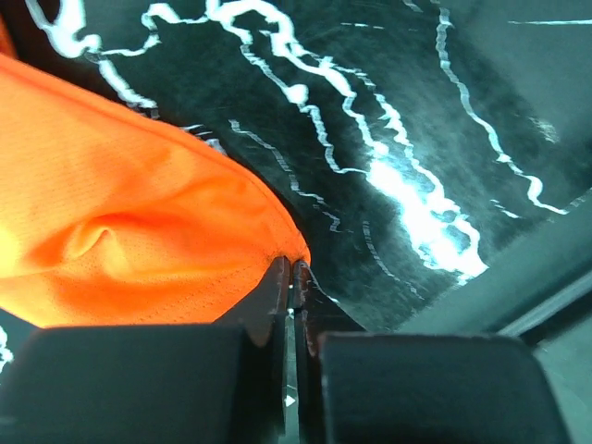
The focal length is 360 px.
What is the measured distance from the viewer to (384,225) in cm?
14.6

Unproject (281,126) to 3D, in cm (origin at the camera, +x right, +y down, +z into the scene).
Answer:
(-0.6, -3.9, 14.0)

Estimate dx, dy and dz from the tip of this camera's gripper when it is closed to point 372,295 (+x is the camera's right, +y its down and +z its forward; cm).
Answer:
(3.4, 1.1, 0.4)

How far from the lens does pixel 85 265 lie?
5.79 inches

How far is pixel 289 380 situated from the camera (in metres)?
0.10

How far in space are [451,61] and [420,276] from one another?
0.08 meters

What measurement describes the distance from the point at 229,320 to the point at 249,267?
62mm

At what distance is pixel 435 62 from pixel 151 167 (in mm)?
112

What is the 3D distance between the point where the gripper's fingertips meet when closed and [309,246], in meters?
0.01

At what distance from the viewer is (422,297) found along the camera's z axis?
5.97 inches

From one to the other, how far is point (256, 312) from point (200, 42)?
10.5 cm

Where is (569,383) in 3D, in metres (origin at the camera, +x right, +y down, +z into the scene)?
(0.116, 0.067, 0.152)

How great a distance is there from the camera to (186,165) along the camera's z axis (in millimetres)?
137

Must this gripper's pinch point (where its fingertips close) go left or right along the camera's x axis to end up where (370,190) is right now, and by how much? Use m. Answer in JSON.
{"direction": "right", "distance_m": 0.031}

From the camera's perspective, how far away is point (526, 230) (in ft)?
0.46

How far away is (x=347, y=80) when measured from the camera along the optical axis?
0.13 m

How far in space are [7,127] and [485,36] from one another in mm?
174

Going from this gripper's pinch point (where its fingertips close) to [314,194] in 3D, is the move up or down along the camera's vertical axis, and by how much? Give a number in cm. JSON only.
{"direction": "up", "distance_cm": 3.2}

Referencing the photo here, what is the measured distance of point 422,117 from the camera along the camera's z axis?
0.443 feet

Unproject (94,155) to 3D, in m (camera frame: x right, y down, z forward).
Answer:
(-0.074, -0.026, 0.131)

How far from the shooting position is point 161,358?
0.108 feet

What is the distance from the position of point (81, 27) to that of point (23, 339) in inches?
5.77
